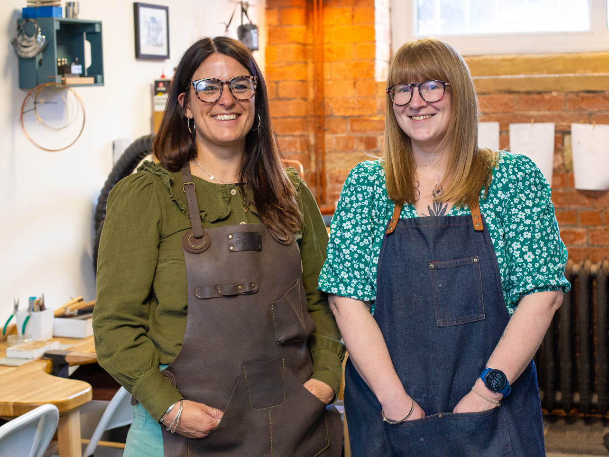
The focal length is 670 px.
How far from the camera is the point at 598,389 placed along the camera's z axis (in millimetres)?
3596

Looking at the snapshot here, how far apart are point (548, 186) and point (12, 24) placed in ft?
6.42

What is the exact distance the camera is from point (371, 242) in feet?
5.24

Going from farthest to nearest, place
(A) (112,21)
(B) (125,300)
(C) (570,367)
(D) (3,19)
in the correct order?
(C) (570,367) → (A) (112,21) → (D) (3,19) → (B) (125,300)

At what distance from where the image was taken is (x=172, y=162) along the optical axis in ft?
5.33

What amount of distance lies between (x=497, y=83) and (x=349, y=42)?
87 centimetres

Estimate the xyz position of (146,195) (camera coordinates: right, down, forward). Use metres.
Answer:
(-0.36, -0.08, 1.54)

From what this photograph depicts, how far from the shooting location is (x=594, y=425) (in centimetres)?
362

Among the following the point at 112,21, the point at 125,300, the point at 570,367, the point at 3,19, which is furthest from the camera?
the point at 570,367

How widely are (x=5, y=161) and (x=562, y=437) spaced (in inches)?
116

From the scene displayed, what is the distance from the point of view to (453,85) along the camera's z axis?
5.09 feet

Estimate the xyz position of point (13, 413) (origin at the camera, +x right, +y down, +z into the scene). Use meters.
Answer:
(-0.83, 0.53, 1.91)

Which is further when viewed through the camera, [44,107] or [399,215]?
[44,107]

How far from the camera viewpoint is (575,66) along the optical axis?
3814 millimetres

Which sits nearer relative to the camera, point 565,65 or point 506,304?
point 506,304

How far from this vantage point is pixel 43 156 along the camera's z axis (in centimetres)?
259

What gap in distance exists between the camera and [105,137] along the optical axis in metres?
2.89

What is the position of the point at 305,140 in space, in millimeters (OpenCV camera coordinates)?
(7, -514, 3942)

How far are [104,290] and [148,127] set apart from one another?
1.79 meters

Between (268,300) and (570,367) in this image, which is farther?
(570,367)

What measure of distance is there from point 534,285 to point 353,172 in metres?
0.49

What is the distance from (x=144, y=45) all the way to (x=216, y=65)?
5.23 ft

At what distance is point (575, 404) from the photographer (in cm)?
370
